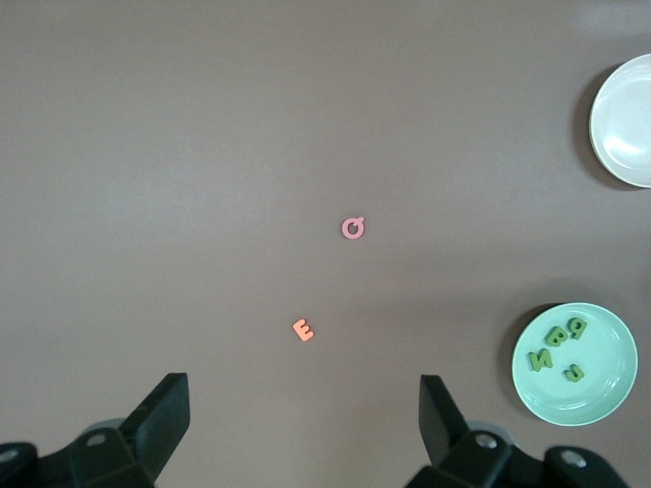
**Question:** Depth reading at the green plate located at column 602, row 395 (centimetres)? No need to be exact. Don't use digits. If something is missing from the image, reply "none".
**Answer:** Sixty-three centimetres.

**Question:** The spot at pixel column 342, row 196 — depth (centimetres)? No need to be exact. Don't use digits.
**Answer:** Sixty-one centimetres.

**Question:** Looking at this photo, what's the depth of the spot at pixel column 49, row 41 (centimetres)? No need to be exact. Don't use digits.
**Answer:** Fifty-nine centimetres.

